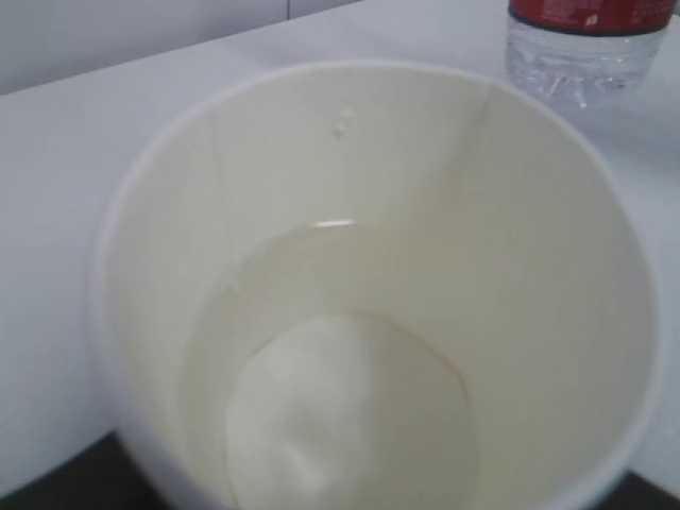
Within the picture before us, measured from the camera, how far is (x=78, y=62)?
1.089 ft

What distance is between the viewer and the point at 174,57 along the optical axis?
357 millimetres

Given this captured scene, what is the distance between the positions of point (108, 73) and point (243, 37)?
0.111 metres

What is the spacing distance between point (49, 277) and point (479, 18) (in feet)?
1.453

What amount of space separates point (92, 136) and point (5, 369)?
143 millimetres

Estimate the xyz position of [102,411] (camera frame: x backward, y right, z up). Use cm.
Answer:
(-16.5, -7.4, -5.4)

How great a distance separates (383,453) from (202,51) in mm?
310

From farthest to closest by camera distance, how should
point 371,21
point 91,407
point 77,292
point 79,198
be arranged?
point 371,21 > point 79,198 > point 77,292 > point 91,407

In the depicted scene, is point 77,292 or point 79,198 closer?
point 77,292

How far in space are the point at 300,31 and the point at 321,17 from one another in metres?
0.041

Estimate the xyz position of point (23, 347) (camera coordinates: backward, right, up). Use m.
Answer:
(-0.179, -0.107, -0.037)

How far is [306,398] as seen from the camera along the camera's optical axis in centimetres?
16.5

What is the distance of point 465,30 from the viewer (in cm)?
46.8

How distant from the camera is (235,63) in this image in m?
0.362

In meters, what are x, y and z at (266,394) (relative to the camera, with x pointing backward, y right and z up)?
(-0.165, -0.023, -0.049)

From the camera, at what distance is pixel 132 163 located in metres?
0.263

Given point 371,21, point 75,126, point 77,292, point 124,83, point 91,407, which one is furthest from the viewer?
point 371,21

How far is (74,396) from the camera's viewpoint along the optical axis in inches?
6.60

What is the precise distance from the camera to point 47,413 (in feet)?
0.533

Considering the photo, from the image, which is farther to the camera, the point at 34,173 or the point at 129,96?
the point at 129,96

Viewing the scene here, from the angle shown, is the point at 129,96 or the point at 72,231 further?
the point at 129,96

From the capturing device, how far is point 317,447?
15.6 centimetres

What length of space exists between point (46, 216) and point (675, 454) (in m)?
0.258
